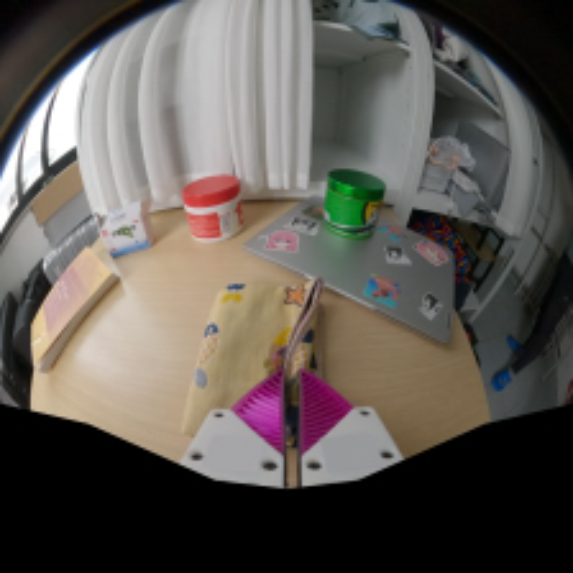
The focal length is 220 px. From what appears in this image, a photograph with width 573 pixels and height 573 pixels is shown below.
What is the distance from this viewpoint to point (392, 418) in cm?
16.9

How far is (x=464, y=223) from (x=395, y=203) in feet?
4.043

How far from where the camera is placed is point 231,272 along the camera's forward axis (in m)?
0.303

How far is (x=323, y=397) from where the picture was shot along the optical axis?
0.360ft

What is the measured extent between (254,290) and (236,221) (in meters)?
0.159

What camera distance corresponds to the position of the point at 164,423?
0.159 meters

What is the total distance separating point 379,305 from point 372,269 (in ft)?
0.201

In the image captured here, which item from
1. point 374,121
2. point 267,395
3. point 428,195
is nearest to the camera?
point 267,395

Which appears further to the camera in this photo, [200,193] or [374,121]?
[374,121]

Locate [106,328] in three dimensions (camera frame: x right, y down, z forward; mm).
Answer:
(-250, 59, 227)

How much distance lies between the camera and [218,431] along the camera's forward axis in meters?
0.078

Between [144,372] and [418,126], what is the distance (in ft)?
2.081

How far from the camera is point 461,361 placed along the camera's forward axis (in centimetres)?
20.1

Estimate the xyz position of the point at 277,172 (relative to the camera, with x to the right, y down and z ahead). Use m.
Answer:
(-0.017, -0.200, 0.360)

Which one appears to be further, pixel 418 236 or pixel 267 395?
pixel 418 236

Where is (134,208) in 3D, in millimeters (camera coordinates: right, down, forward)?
(-263, -133, 301)

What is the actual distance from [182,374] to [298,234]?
25.4 centimetres

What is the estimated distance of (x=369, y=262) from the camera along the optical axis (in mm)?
300

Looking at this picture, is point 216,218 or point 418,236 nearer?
point 216,218

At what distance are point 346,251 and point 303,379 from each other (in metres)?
0.226

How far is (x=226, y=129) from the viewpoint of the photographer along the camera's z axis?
0.993ft

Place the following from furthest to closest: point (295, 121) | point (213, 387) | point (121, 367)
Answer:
1. point (295, 121)
2. point (121, 367)
3. point (213, 387)

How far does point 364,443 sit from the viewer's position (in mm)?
69
